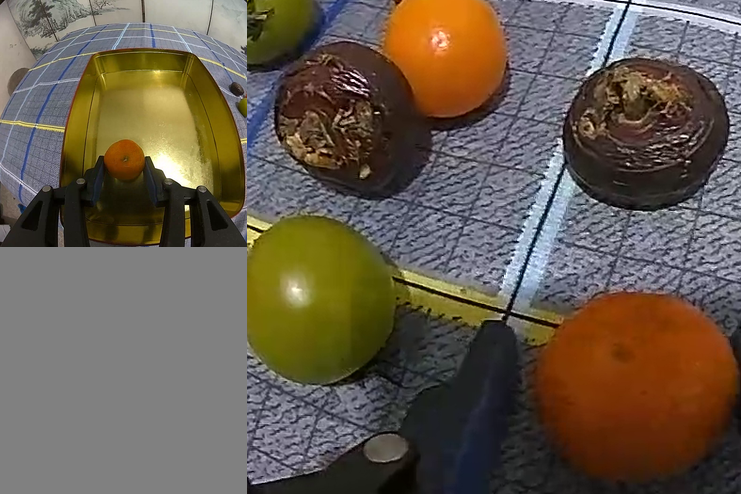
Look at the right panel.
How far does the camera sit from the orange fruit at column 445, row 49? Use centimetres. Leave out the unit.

13.9

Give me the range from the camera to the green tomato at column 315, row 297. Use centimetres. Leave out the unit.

11.1

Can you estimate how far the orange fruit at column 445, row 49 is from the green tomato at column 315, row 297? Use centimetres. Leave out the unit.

6.9

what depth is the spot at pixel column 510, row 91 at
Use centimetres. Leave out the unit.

16.3

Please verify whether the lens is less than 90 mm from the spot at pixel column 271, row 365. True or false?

False.

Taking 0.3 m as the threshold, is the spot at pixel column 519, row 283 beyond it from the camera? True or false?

False.

